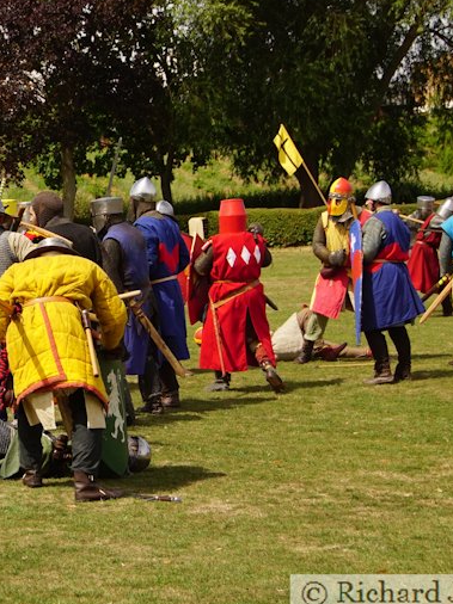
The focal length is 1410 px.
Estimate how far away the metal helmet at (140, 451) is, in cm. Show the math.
Opposite edges: (139, 435), (139, 472)
Actual span ≈ 23.4 cm
Span in pixels = 472 − 435 = 37 px
Distance = focal length × actual span / span in pixels = 1410 × 23.4 / 37 = 891.7 cm
